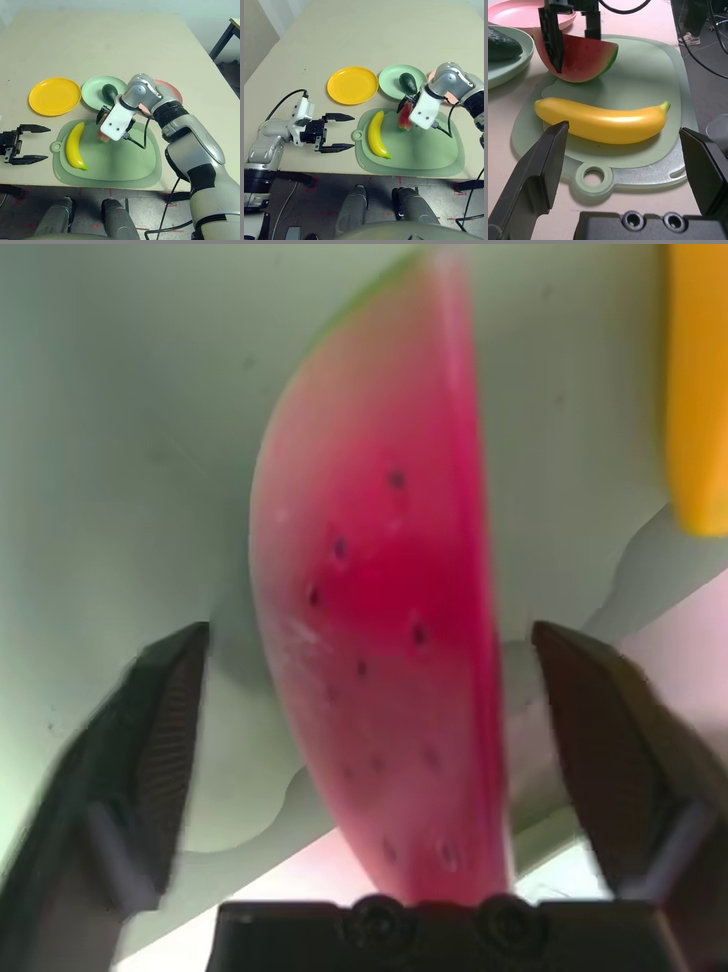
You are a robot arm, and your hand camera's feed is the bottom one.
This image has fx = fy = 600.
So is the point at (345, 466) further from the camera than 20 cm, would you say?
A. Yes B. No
B. No
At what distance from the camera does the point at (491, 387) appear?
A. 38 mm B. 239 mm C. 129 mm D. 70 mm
C. 129 mm
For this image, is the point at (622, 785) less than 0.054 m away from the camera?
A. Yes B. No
B. No
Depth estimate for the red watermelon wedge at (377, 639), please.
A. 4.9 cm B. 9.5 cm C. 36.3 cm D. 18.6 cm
B. 9.5 cm
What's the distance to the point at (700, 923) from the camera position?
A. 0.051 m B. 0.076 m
B. 0.076 m
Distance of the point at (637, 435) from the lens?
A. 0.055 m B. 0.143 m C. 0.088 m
B. 0.143 m
